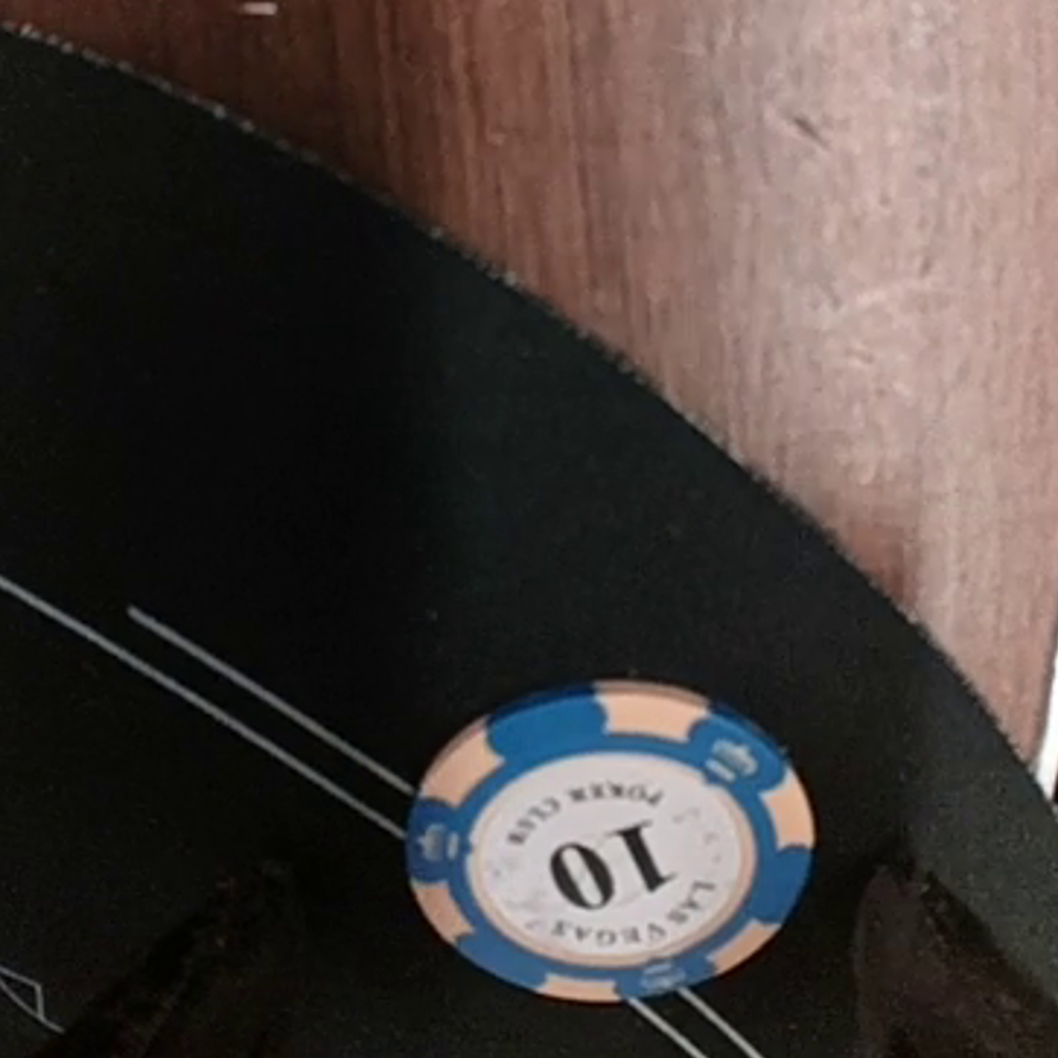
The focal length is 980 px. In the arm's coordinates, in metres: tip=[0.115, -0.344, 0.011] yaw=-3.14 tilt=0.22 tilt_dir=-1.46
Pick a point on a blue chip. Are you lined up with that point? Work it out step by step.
Blue chip: pixel (610, 837)
Where the gripper would land: (579, 917)
Offset right in the picture ≈ 0.003 m
Offset up in the picture ≈ 0.012 m
Picture right, in the arm's axes = (cos(yaw), sin(yaw)) = (cos(-3.14), sin(-3.14)) = (-1.000, -0.002)
Picture up, in the arm's axes = (-sin(yaw), cos(yaw)) = (0.002, -1.000)
Move = offset right · picture right + offset up · picture up = 0.003 · (-1.000, -0.002) + 0.012 · (0.002, -1.000) = (-0.003, -0.012) m
New position = tip + move = (0.115, -0.344) + (-0.003, -0.012) = (0.112, -0.356) m
Length of the move = √((-0.003)² + (-0.012)²) = 0.012 m
Lined up (within 0.02 m)? 0.012 < 0.02, so yes
